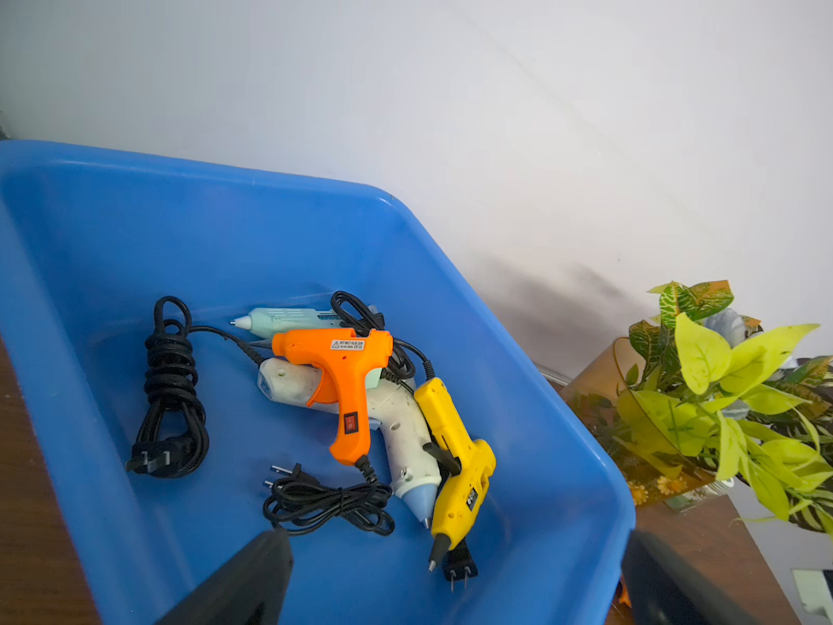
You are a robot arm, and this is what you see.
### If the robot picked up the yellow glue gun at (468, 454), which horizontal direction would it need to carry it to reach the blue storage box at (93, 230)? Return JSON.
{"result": "left"}

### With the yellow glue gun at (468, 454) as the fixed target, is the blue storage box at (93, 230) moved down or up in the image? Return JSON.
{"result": "down"}

